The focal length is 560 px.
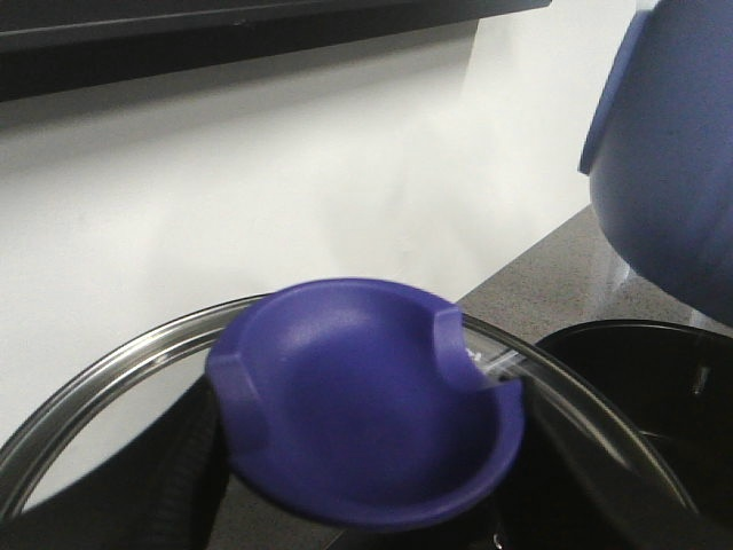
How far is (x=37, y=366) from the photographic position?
289 mm

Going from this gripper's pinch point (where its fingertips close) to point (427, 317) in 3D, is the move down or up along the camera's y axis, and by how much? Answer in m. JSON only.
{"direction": "up", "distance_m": 0.020}

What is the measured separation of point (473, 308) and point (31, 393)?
16.59 inches

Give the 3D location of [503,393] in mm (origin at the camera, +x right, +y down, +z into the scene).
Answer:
(25, 26, 104)

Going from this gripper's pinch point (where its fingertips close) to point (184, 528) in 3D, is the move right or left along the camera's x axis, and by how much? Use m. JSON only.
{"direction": "left", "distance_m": 0.027}

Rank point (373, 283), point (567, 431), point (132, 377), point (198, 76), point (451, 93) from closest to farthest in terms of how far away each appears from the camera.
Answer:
point (567, 431), point (373, 283), point (132, 377), point (198, 76), point (451, 93)

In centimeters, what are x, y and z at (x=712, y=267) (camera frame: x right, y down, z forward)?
(13.0, 0.6, 21.4)

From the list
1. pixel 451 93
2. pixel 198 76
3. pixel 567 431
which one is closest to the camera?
pixel 567 431

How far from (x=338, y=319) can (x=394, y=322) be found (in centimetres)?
1.2

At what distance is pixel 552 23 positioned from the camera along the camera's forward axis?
0.590 meters

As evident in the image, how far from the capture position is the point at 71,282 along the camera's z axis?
0.957 feet

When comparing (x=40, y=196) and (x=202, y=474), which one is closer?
(x=202, y=474)

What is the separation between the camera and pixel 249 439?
91 millimetres

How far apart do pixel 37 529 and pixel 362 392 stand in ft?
0.187

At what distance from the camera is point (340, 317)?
0.387 ft

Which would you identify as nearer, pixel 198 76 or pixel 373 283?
pixel 373 283

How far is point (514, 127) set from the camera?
23.45 inches

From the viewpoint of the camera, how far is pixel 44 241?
276 mm

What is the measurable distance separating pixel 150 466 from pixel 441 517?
4.1cm

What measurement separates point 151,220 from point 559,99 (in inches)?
19.89

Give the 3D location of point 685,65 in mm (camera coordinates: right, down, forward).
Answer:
(117, -68, 209)

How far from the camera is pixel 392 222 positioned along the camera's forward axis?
0.487m

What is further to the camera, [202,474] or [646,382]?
[646,382]

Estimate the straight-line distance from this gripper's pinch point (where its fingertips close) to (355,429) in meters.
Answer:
0.015

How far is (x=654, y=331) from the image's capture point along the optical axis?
1.154 ft

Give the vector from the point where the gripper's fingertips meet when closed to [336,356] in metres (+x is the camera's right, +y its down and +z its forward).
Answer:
(-0.006, -0.012, -0.004)

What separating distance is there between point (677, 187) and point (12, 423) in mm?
325
